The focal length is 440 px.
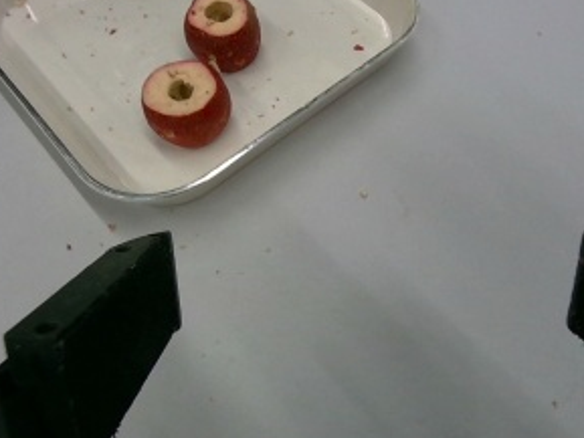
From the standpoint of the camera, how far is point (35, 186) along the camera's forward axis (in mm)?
169

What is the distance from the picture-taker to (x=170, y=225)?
16.0 cm

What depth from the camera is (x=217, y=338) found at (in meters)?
0.141

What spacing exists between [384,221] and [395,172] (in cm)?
2.1

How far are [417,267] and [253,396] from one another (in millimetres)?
67

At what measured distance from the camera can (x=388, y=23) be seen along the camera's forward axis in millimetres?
193

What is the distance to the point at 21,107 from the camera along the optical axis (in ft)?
0.607

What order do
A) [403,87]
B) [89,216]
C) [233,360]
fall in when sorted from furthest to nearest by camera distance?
1. [403,87]
2. [89,216]
3. [233,360]

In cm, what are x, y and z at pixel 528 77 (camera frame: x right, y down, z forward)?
(10.3, -6.2, 18.2)

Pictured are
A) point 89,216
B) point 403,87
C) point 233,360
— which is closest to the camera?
point 233,360

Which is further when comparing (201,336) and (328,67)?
(328,67)

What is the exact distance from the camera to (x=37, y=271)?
6.07 inches

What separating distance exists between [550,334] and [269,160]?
115mm

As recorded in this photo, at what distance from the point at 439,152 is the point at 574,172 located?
53mm

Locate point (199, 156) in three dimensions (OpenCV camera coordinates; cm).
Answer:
(-3.4, -2.3, 16.8)

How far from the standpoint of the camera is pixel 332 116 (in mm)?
177

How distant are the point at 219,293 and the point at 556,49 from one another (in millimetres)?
182

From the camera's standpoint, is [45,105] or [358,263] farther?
[45,105]

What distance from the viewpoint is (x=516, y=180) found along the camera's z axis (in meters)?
0.161

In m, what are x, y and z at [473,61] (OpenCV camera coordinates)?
(0.081, -0.070, 0.187)

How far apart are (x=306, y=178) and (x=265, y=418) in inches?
3.27

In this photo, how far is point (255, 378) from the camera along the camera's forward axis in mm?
135

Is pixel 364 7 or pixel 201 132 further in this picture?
pixel 364 7
